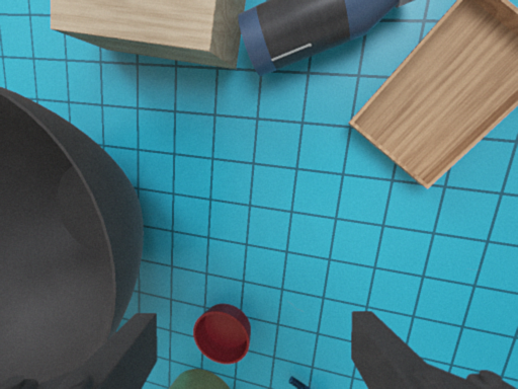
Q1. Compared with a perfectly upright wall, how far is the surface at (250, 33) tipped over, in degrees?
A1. 90

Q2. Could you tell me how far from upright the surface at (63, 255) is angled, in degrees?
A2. 38

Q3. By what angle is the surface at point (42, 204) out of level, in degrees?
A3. 51

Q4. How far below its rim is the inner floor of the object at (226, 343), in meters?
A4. 0.019

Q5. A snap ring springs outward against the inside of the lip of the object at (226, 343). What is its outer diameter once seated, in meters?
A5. 0.058

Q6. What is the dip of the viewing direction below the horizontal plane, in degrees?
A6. 72

